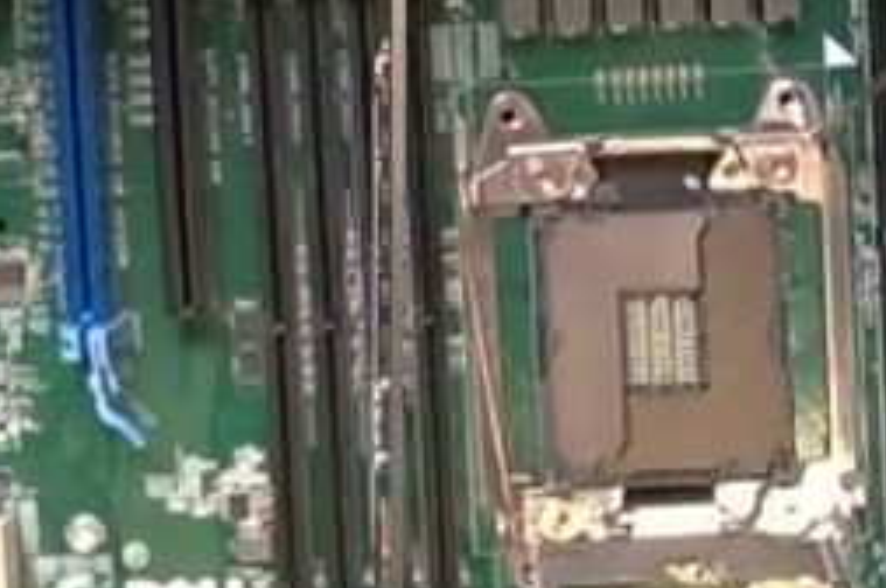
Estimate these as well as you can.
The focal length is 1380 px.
Edge to edge, the processor chip located at (x=660, y=299) spans 5cm.
The processor chip located at (x=660, y=299) lies at roughly 28cm from the camera.
